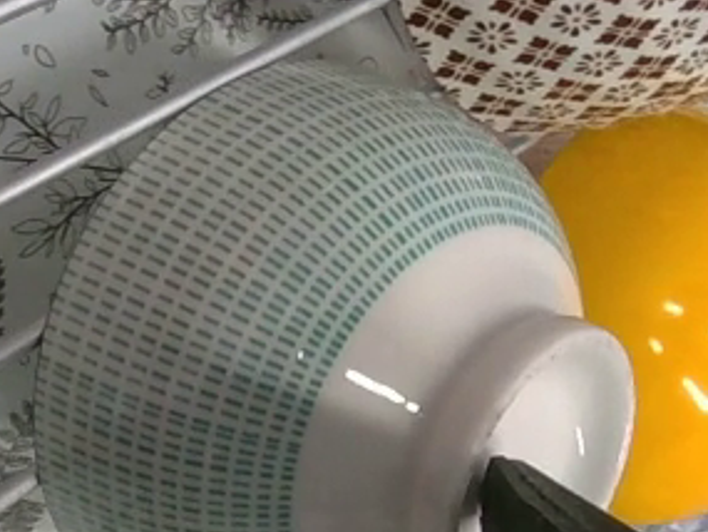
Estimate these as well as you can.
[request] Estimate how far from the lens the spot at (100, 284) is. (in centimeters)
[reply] 14.2 cm
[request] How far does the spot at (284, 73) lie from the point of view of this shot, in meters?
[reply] 0.165 m
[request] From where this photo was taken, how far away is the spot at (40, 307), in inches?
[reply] 7.8 in
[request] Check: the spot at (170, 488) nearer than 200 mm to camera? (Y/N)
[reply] Y
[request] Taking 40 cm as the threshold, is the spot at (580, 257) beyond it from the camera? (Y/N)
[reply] N
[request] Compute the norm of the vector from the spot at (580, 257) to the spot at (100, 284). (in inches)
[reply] 4.5 in
